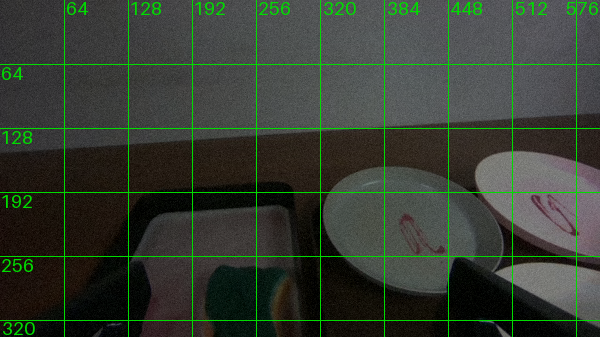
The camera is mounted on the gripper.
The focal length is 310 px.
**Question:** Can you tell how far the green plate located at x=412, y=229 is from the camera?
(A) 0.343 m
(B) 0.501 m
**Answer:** (A) 0.343 m

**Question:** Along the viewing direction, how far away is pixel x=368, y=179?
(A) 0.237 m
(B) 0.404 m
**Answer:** (B) 0.404 m

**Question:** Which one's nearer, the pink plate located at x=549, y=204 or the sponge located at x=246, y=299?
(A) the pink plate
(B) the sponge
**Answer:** (B) the sponge

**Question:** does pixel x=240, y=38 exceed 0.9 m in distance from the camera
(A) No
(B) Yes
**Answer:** (A) No

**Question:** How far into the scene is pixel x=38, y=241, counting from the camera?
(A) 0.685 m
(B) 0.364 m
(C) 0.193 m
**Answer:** (B) 0.364 m

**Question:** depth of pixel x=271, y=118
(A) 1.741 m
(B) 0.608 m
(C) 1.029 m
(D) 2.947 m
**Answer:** (B) 0.608 m

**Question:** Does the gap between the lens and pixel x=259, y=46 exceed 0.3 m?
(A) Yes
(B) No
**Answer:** (A) Yes

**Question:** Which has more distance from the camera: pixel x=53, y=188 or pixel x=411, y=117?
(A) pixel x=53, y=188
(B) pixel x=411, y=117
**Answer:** (B) pixel x=411, y=117

